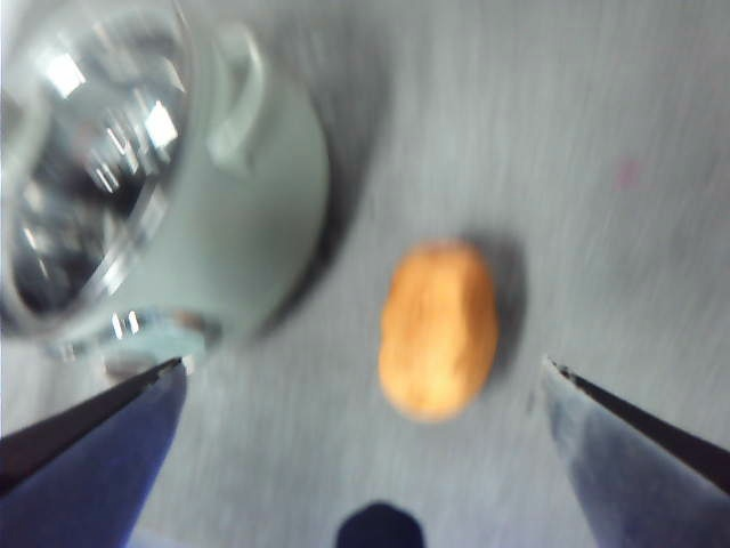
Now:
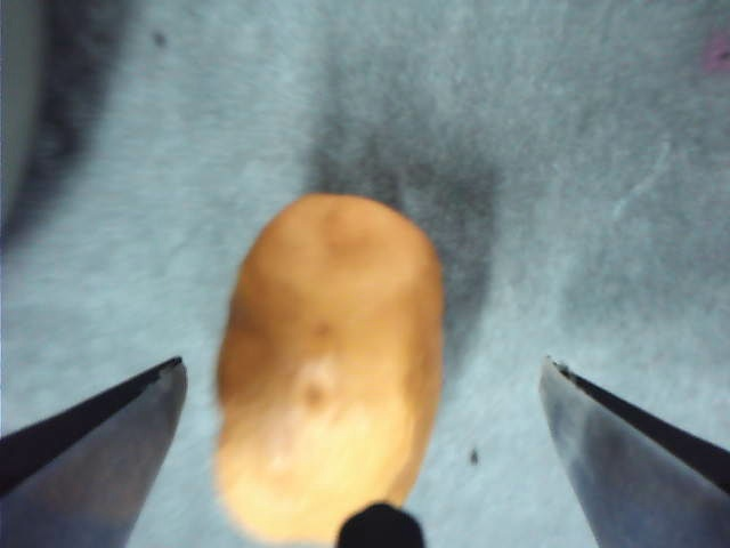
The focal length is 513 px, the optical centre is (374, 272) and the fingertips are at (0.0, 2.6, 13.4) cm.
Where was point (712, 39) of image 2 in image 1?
[621, 171]
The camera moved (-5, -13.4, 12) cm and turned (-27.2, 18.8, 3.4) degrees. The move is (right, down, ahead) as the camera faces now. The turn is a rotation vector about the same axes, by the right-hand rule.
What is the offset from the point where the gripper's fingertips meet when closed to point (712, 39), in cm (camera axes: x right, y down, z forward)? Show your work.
In image 1: (621, 171)
Lens distortion: small
Corrected for the turn = (621, 171) rotated by (27.2, -18.8, -3.4) degrees = (452, -118)
Shift in x = 452 - 712 = -260 px
Pixels from centre = 452 - 374 = 78 px
Depth = (focal length * move right - pixels from centre * move ahead) / shift = (513 * (-5) - 78 * 12) / (-260) = (-2565 - 936) / (-260) = -3501 / (-260) = 13.5 cm
Right of the camera = (x - centre x) * depth / focal length = (712 - 374) * 13.5 / 513 = 8.9 cm
Down from the camera = (y - centre y) * depth / focal length = (39 - 272) * 13.5 / 513 = -6.1 cm
From the fingertips = (right, down, depth) - fingertips = (8.9, -6.1, 13.5) - (0.0, 2.6, 13.4) = (8.9, -8.7, 0.1) cm
Would closing now pinch that exact spot? no
